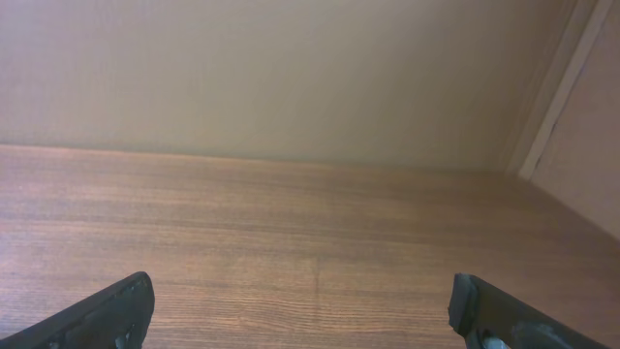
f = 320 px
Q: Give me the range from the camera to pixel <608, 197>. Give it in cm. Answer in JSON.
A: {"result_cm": 51.0}
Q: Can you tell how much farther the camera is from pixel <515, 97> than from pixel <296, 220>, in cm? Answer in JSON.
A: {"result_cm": 17.2}
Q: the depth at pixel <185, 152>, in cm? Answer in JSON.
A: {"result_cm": 62.9}
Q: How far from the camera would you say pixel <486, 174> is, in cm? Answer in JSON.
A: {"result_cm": 66.3}
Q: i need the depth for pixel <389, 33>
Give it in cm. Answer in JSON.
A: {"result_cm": 55.4}
